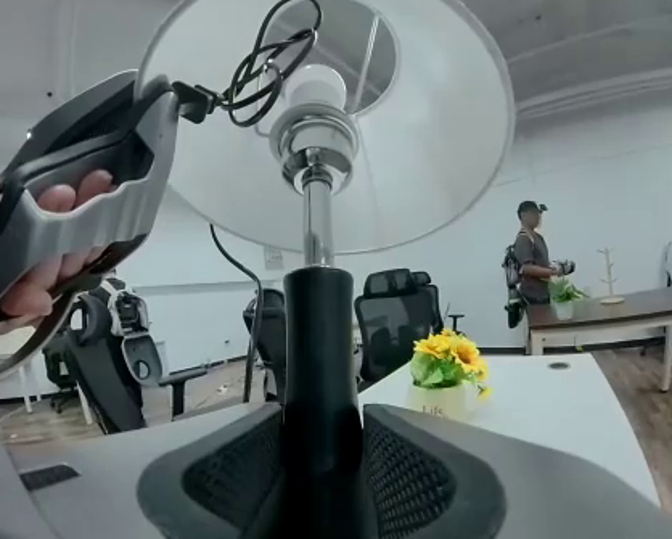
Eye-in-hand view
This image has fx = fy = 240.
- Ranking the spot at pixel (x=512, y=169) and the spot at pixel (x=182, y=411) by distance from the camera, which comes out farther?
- the spot at pixel (x=512, y=169)
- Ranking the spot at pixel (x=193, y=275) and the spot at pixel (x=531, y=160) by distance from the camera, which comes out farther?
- the spot at pixel (x=193, y=275)
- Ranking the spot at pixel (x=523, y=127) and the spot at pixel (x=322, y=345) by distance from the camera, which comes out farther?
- the spot at pixel (x=523, y=127)
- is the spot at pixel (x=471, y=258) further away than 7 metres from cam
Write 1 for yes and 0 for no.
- 0
